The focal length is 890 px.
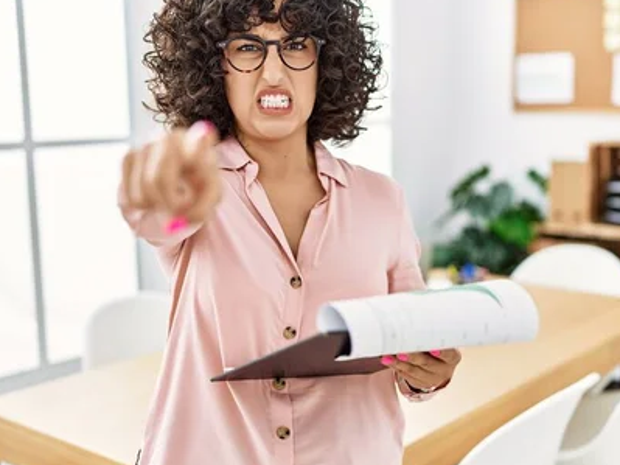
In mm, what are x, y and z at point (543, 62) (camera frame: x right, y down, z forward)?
(1118, -813, 4201)

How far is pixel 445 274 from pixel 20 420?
5.84 feet

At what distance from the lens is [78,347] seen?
121 inches

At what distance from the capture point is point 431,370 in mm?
1006

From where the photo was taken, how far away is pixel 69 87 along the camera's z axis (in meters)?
2.95

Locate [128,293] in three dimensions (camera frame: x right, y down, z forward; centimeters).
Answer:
(-65, 22, 323)

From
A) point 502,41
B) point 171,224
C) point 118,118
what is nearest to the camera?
point 171,224

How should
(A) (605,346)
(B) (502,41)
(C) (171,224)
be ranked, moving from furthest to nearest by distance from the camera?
(B) (502,41) > (A) (605,346) > (C) (171,224)

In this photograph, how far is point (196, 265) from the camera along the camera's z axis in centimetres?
102

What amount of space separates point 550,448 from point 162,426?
38.1 inches

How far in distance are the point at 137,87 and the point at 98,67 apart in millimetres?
153

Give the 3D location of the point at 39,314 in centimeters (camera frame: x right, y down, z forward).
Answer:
(-87, 27, 295)

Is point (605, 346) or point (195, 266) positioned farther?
point (605, 346)

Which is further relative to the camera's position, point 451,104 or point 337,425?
point 451,104

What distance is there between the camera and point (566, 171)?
3894 mm

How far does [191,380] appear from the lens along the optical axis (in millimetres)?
1040

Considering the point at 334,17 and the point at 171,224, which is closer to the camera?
the point at 171,224

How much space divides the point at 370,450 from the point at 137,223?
433 millimetres

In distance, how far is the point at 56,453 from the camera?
172 centimetres

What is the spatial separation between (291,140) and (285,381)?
11.2 inches

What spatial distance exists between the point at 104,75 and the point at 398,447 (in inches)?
89.3

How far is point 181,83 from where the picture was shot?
1.06 metres

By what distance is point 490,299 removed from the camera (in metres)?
0.88
